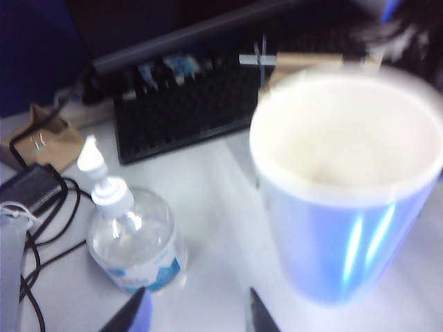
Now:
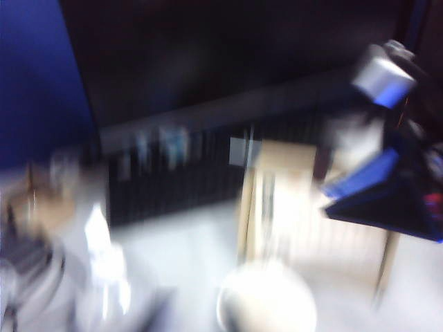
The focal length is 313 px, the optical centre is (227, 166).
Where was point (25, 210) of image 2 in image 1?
[33, 151]
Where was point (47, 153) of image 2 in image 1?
[49, 91]
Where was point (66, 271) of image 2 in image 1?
[81, 208]
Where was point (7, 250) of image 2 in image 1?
[17, 191]
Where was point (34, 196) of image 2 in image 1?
[40, 135]
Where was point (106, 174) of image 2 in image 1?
[112, 110]
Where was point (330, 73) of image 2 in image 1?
out of view
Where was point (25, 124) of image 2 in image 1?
[20, 59]
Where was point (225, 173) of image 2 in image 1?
[238, 98]
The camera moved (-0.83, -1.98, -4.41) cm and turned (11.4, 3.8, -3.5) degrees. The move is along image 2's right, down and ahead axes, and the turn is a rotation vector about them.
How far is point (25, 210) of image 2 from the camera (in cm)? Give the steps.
In image 1: (33, 151)
Lens distortion: small
Without the rotation = (33, 151) rotated by (-11.4, -3.8, 3.5) degrees = (1, 201)
Disparity in x = 1 - 25 = -24 px
Pixels from centre = 1 - 227 = -226 px
Depth = (focal length · move right - pixels from centre · move ahead) / disparity = (313 · (-0.83) - (-226) · (-4.41)) / (-24) = (-259.79 - 996.66) / (-24) = -1256.45 / (-24) = 52.4 cm
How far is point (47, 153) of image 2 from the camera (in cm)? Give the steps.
In image 1: (49, 91)
Lens distortion: small
Without the rotation = (49, 91) rotated by (-11.4, -3.8, 3.5) degrees = (30, 142)
Disparity in x = 30 - 47 = -17 px
Pixels from centre = 30 - 227 = -197 px
Depth = (focal length · move right - pixels from centre · move ahead) / disparity = (313 · (-0.83) - (-197) · (-4.41)) / (-17) = (-259.79 - 868.77) / (-17) = -1128.56 / (-17) = 66.4 cm
